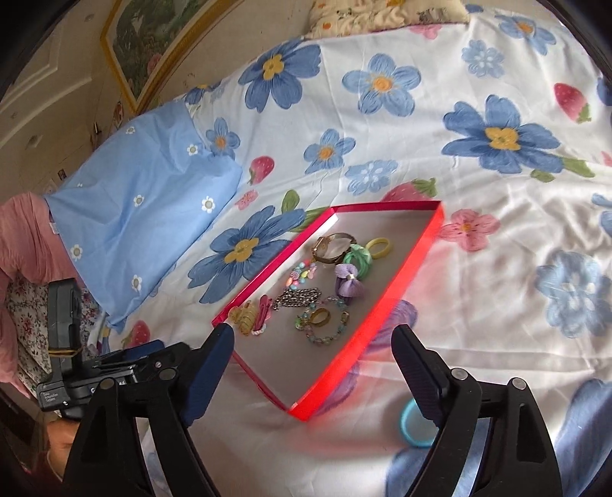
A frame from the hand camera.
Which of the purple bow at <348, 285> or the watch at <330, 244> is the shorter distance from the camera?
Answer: The purple bow.
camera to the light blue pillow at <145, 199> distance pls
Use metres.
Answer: Around 0.667m.
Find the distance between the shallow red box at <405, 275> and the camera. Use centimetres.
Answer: Around 21.4cm.
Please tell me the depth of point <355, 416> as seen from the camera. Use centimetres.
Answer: Around 14.4cm.
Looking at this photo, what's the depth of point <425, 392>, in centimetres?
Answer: Around 7.1cm.
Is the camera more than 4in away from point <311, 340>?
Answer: Yes.
